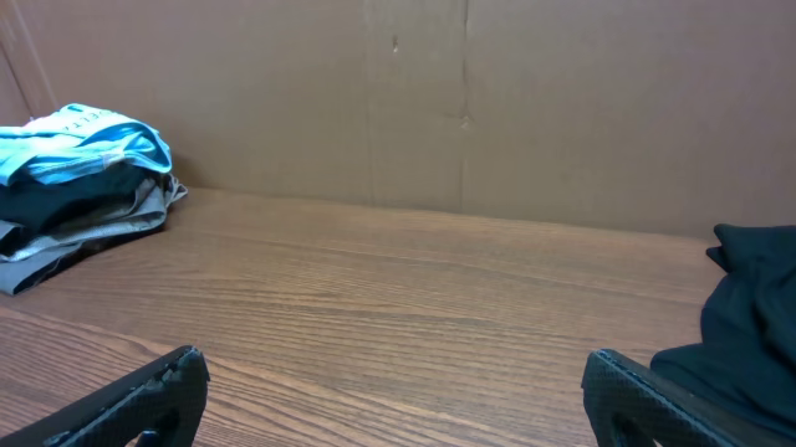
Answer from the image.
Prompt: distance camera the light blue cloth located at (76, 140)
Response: 56.1 cm.

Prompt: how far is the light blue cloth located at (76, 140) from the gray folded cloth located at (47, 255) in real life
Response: 17.2 cm.

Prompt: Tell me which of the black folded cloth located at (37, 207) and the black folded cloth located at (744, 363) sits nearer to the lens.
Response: The black folded cloth located at (744, 363).

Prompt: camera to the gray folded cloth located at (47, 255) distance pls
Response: 48.9 cm.

